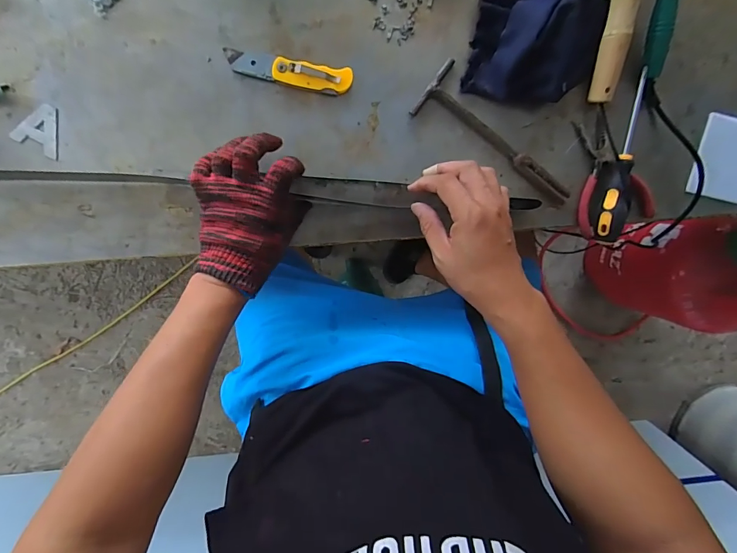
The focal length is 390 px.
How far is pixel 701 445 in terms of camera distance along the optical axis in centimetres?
140.8

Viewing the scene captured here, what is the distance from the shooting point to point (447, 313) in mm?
571

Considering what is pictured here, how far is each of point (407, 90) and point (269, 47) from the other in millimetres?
167

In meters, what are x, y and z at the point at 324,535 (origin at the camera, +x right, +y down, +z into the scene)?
(-0.033, 0.192, 0.290)

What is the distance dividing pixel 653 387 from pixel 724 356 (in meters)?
0.28

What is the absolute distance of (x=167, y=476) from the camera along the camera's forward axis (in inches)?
12.93

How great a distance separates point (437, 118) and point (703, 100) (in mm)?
346

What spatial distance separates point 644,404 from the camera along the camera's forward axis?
148.5cm

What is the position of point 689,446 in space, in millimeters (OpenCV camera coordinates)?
(1152, 610, 1450)

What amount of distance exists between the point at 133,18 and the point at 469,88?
0.39 m

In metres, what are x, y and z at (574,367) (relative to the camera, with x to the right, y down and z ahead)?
(0.181, 0.080, 0.351)

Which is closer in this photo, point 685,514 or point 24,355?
point 685,514

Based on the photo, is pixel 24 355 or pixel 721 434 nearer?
pixel 24 355

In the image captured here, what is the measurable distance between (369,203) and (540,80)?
241 mm

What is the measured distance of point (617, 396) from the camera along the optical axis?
1509 mm

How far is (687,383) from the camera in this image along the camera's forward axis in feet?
4.88

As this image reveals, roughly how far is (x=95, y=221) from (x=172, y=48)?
21.8cm

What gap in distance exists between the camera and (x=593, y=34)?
1.512ft

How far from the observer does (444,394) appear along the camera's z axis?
1.438 ft

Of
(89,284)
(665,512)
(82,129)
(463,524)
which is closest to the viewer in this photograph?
(463,524)

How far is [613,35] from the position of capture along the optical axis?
1.473ft

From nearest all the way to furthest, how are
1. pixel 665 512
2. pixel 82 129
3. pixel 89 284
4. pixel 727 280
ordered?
pixel 665 512
pixel 82 129
pixel 727 280
pixel 89 284

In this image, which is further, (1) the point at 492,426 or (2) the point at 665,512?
(1) the point at 492,426
